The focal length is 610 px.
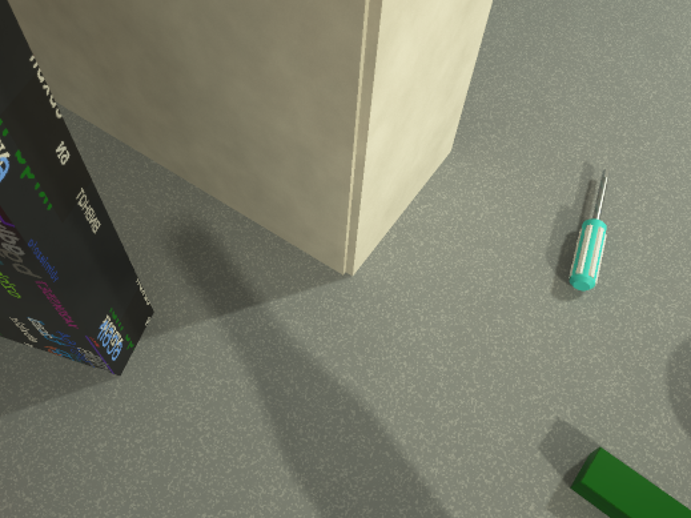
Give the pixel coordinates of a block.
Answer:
(639, 506)

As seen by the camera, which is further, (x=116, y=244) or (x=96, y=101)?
(x=96, y=101)

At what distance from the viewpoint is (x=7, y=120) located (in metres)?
0.253

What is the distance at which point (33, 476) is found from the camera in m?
0.396

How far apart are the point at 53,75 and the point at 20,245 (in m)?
0.307

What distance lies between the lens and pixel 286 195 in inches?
17.66

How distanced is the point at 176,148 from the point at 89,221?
17.5 centimetres

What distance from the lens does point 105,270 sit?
371 millimetres

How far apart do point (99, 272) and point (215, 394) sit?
0.124 metres

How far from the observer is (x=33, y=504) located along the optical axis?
38.7 centimetres

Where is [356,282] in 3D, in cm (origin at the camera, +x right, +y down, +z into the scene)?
(0.8, 1.9, 48.5)

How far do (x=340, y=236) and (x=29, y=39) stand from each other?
324 millimetres

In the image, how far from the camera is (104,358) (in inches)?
16.14

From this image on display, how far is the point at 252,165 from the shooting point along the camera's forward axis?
0.447m

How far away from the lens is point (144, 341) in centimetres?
45.0

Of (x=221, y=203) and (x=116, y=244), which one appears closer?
(x=116, y=244)

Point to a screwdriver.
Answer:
[590,244]

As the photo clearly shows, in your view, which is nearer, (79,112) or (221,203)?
(221,203)

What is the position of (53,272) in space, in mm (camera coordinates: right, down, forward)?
(-154, 7, 317)
